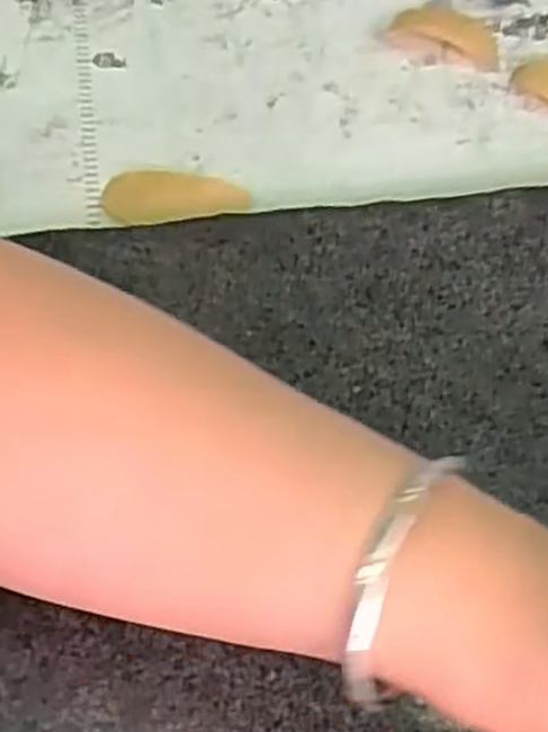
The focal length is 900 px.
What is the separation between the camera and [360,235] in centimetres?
40.3

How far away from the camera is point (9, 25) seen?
1.628 ft

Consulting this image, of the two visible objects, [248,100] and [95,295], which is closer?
[95,295]

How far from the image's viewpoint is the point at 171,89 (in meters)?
0.474

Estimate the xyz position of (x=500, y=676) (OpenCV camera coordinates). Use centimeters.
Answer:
(4.6, 6.3, 17.7)

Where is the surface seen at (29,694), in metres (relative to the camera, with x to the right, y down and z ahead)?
(-0.079, 0.105, 0.280)

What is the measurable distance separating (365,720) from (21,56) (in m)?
0.369

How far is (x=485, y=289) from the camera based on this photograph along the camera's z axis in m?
0.390

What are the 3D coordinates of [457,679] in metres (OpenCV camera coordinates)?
(0.038, 0.065, 0.182)

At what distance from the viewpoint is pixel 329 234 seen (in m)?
0.401

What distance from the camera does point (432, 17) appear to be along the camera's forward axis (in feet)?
1.694

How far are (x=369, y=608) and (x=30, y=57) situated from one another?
38.7cm

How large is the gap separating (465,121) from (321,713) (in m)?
0.318

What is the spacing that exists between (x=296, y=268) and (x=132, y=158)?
0.117 m

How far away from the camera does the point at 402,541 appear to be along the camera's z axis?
19.4 cm

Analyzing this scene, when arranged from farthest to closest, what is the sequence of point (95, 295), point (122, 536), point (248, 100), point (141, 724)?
point (248, 100) → point (141, 724) → point (95, 295) → point (122, 536)

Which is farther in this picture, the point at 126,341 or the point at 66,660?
the point at 66,660

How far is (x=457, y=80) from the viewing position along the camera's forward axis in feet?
1.626

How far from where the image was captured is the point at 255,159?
0.459 meters

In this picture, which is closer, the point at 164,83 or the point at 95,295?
the point at 95,295

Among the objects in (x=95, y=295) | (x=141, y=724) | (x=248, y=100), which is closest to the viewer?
(x=95, y=295)

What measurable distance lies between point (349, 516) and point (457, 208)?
0.810 feet

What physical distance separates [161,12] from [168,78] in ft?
0.157
